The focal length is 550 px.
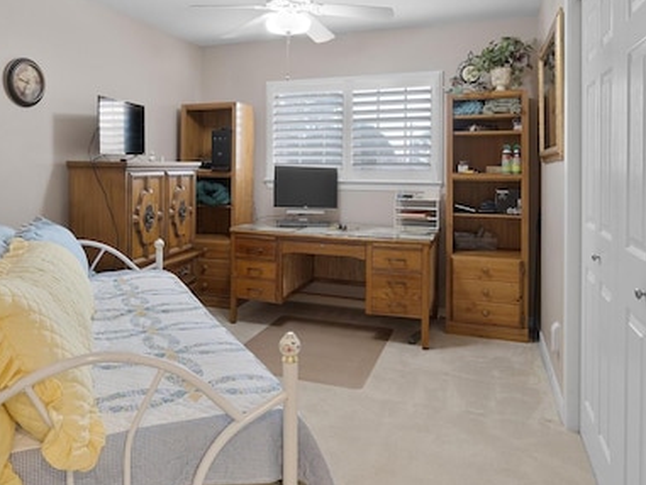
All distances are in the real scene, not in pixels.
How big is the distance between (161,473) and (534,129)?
3969 mm

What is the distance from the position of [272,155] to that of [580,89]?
3.06 metres

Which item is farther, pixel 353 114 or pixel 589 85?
pixel 353 114

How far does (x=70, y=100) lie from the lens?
357cm

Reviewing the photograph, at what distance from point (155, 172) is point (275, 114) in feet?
5.89

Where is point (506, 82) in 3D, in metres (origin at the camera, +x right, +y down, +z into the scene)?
(1.36, -1.22, 4.17)

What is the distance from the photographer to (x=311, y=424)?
2827 mm

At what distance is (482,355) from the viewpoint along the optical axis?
155 inches

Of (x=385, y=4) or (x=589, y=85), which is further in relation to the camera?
(x=385, y=4)

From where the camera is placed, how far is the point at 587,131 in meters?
2.53

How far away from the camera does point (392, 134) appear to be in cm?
487

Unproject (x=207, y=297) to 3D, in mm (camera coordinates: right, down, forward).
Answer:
(-1039, 479, 4889)

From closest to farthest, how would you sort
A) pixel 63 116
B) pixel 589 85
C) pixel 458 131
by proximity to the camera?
pixel 589 85 → pixel 63 116 → pixel 458 131

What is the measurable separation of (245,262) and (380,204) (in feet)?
4.41

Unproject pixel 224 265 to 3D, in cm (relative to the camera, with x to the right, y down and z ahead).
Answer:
(-88, 19, 481)

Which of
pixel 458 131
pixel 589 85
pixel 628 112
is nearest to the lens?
pixel 628 112

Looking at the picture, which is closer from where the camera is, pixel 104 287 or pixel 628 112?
pixel 628 112

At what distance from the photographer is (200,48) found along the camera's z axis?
17.2 ft

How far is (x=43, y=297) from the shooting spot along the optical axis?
144 cm

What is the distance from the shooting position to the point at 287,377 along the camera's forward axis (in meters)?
1.41

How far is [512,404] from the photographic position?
3161mm

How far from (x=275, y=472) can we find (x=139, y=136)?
10.2 ft

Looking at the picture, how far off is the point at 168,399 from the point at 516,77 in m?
3.78
